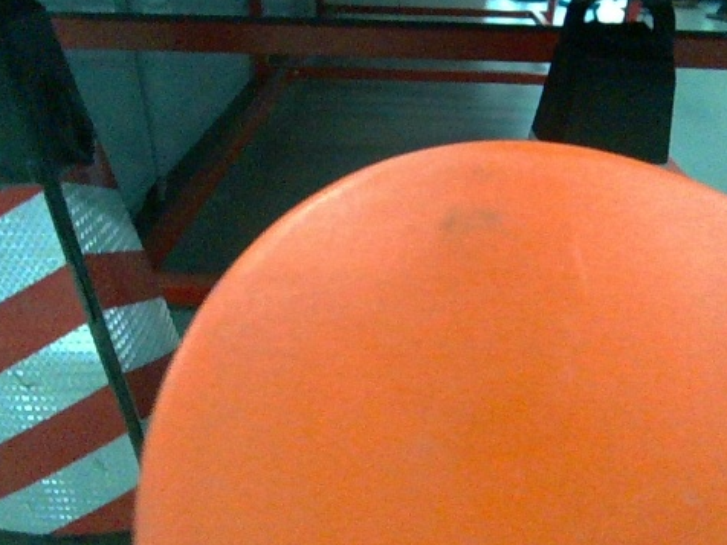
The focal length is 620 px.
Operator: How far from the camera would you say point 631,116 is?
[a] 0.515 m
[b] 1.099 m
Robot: a
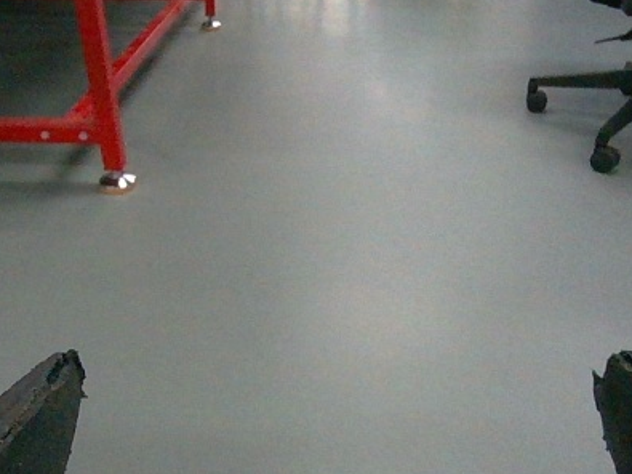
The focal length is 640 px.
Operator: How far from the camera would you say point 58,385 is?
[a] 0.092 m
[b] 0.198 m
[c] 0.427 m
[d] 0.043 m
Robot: a
